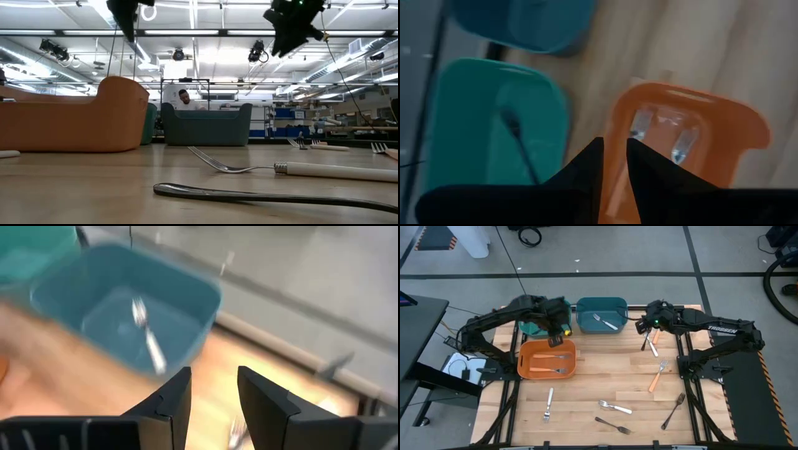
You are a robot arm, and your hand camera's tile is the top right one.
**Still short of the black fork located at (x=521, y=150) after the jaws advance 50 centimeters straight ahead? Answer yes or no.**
no

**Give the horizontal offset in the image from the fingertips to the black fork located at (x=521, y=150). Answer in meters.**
left: 0.165

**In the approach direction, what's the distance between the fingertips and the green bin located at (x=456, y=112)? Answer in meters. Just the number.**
0.192

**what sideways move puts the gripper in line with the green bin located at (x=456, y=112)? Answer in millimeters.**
left: 232

